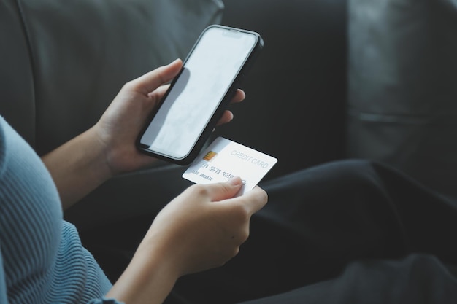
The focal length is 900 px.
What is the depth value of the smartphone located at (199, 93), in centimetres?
~82.1 centimetres.

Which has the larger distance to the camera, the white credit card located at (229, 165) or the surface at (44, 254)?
The white credit card located at (229, 165).

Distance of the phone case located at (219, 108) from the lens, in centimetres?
~80.2 centimetres.

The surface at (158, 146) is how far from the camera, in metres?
~0.818 metres.

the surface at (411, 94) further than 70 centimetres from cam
Yes.

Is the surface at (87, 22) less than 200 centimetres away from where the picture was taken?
Yes.

